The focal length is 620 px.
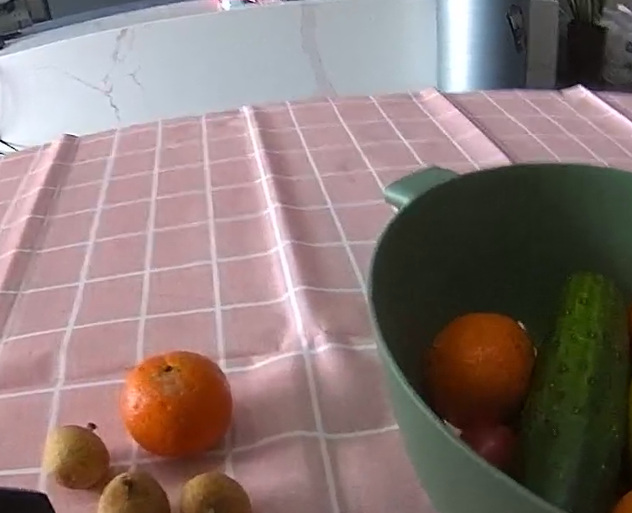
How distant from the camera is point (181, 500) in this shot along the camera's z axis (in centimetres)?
19.8

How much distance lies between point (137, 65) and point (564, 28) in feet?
4.357

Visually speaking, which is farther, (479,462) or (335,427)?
(335,427)

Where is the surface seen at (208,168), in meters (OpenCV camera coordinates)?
(-0.079, -0.068, 0.468)

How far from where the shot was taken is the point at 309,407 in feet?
0.837

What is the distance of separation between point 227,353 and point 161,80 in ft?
4.961

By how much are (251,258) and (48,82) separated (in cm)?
147.4

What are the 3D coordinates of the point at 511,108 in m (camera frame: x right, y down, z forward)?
(0.184, -0.144, 0.561)

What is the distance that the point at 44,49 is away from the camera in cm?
152.7

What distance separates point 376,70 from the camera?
175.9cm

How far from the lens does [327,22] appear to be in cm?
166.5

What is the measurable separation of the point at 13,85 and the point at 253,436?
5.320ft

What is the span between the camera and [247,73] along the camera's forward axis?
66.80 inches

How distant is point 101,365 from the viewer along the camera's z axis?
11.18 inches

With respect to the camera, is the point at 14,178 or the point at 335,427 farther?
the point at 14,178

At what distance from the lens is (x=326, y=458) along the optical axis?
0.234 m

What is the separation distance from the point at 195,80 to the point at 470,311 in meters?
1.553

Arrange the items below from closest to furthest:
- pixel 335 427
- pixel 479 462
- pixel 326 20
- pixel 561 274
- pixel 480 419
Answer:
pixel 479 462, pixel 480 419, pixel 335 427, pixel 561 274, pixel 326 20

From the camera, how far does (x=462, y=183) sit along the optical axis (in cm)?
24.9

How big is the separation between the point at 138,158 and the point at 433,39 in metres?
1.442

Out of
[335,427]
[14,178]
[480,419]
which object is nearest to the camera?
[480,419]

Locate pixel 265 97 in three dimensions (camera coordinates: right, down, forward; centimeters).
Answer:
(-13.0, -45.2, 173.6)

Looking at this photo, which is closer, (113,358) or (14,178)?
(113,358)
